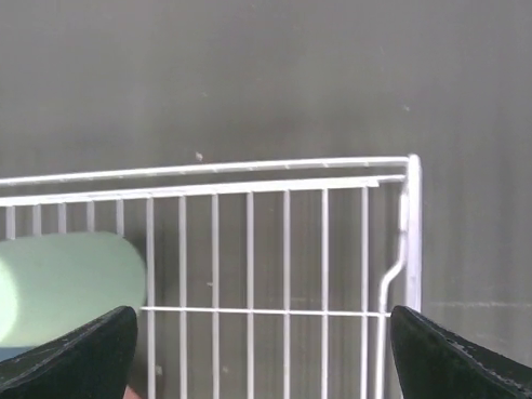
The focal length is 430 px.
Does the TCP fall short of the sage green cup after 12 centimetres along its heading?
Nope

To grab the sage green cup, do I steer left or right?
Left

